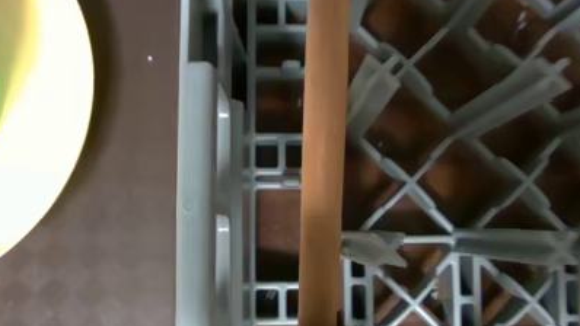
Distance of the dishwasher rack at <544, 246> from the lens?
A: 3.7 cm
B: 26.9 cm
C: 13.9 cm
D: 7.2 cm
C
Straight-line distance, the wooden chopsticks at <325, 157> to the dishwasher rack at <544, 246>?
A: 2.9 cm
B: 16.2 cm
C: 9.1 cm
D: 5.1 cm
C
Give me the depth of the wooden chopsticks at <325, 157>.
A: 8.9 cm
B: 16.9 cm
A
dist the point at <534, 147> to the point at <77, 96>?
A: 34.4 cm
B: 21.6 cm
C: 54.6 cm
B
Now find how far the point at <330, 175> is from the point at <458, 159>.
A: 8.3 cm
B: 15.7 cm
B
